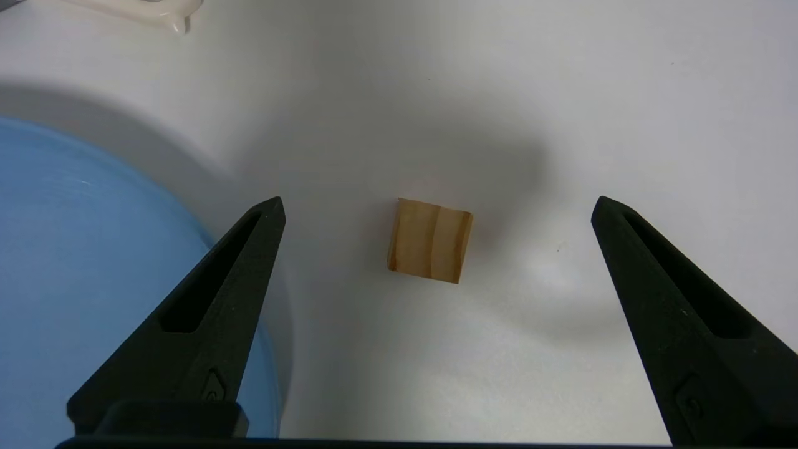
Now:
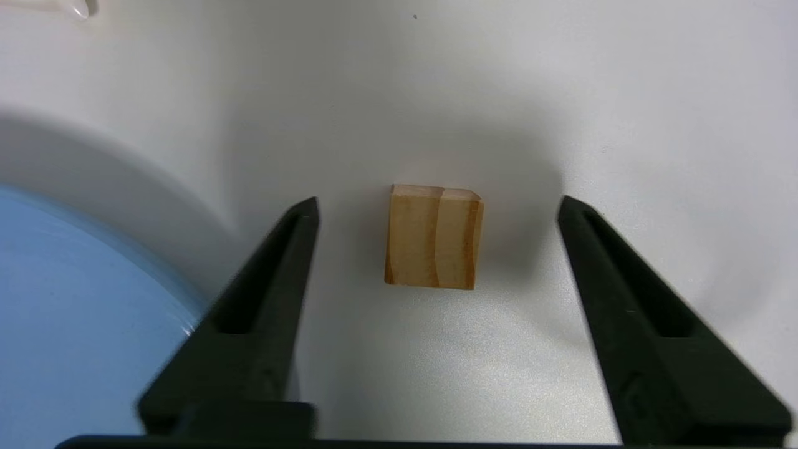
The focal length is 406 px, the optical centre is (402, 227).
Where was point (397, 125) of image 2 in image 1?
[410, 152]
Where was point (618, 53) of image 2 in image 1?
[583, 123]
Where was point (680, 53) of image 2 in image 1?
[628, 131]
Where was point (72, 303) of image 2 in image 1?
[108, 260]
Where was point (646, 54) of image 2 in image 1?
[603, 127]
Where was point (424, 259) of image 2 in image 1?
[423, 253]
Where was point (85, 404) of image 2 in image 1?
[95, 356]
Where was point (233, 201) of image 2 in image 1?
[267, 192]
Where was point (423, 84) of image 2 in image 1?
[435, 124]
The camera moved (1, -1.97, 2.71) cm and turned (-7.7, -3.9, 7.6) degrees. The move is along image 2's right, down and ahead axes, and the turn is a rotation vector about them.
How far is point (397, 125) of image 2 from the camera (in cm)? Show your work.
Match in image 1: (410, 152)
Lens distortion: small
Corrected for the turn = (410, 152) rotated by (7.7, 3.9, -7.6) degrees = (424, 91)
Parallax in y = 91 − 125 = -34 px
Pixels from centre = 91 − 227 = -136 px
Depth = (focal length × move down − pixels from centre × move ahead) ÷ parallax = (406 × (-1.97) − (-136) × 2.71) ÷ (-34) = (-799.82 − (-368.56)) ÷ (-34) = -431.26 ÷ (-34) = 12.7 cm
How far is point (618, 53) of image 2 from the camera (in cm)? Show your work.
Match in image 1: (583, 123)
Lens distortion: small
Corrected for the turn = (583, 123) rotated by (7.7, 3.9, -7.6) degrees = (607, 30)
Parallax in y = 30 − 53 = -23 px
Pixels from centre = 30 − 227 = -197 px
Depth = (focal length × move down − pixels from centre × move ahead) ÷ parallax = (406 × (-1.97) − (-197) × 2.71) ÷ (-23) = (-799.82 − (-533.87)) ÷ (-23) = -265.95 ÷ (-23) = 11.6 cm
